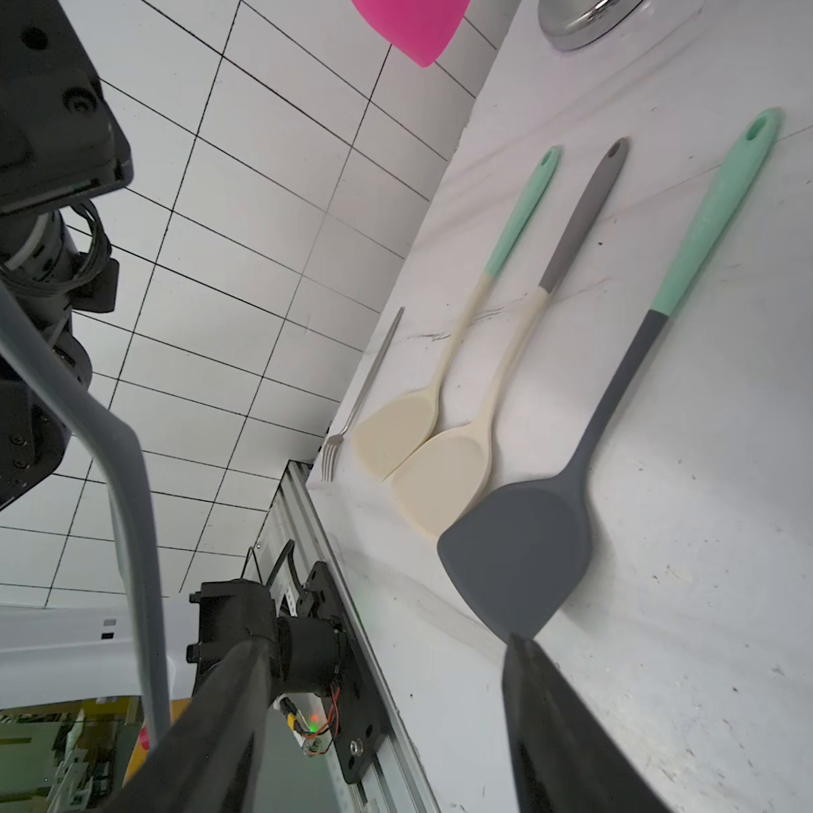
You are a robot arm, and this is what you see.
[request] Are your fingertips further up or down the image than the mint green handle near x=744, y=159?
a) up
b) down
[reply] b) down
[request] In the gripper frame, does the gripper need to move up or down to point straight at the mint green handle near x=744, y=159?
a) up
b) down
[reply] a) up
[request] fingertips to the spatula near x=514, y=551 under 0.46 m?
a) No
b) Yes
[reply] b) Yes
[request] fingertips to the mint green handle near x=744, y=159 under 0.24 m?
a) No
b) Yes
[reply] a) No
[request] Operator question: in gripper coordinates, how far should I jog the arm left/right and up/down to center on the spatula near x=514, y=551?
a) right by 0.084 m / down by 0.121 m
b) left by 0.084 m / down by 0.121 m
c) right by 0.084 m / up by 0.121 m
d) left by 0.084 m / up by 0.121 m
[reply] a) right by 0.084 m / down by 0.121 m
